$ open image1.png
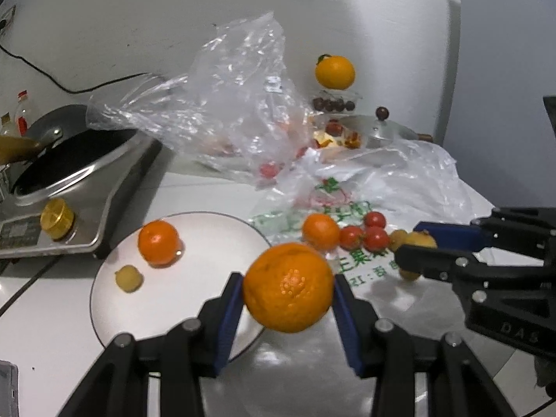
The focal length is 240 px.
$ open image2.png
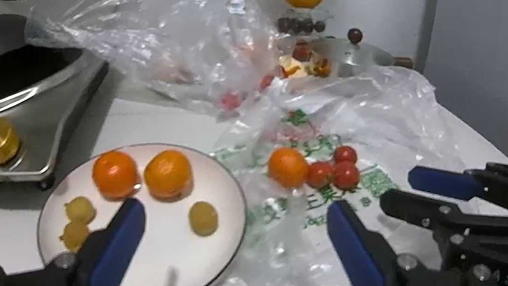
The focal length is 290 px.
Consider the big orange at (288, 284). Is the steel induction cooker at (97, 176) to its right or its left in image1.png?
Left

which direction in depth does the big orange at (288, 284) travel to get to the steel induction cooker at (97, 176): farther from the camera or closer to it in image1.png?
Farther

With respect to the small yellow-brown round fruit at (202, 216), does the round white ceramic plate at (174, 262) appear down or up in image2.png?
Down

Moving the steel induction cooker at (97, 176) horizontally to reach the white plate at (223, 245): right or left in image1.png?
Right

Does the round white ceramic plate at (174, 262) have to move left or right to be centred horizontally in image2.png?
Right

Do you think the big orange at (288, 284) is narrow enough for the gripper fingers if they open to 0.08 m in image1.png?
Yes

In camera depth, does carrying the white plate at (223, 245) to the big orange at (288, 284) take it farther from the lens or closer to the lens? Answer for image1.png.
Closer

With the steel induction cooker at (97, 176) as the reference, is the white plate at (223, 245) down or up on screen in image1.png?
Down

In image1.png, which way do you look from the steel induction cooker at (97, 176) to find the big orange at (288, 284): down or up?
Down

